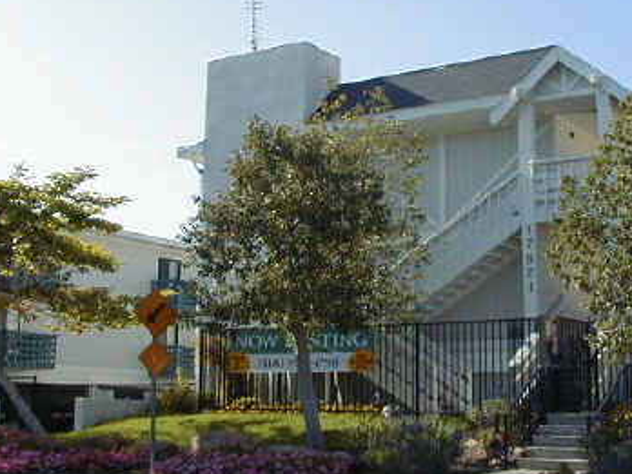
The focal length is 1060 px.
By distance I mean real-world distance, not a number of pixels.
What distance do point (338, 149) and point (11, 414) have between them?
1852cm

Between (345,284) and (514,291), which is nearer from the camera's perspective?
(345,284)

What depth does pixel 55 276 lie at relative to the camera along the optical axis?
25.8 meters

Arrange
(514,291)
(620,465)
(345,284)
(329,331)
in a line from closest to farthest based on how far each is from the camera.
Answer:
(620,465), (345,284), (329,331), (514,291)

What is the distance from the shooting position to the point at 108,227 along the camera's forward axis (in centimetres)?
1962

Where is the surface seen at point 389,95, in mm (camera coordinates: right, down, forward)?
(1761, -3391, 25310)

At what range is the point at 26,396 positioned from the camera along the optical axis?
106 ft

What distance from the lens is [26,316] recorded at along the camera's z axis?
20.1 meters

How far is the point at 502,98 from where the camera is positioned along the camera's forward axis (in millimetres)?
22680

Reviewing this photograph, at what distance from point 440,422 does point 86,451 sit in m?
5.68

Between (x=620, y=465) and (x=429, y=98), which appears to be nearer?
(x=620, y=465)

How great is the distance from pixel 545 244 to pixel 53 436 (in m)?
10.5

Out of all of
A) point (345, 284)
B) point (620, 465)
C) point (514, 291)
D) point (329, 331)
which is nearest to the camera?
point (620, 465)

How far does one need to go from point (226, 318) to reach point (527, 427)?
5.24m

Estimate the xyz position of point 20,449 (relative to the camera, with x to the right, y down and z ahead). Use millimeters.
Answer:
(-4899, 3527, 17626)

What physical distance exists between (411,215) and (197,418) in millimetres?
5991

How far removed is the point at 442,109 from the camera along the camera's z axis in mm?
23561

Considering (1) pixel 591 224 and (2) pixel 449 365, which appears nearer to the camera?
(1) pixel 591 224

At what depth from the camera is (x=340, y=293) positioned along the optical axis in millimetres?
16147

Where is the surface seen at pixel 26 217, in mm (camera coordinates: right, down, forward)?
(-4860, -336, 17780)

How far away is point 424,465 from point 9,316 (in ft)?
62.4

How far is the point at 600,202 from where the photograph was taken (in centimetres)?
1594

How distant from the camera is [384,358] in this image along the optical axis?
68.0 feet
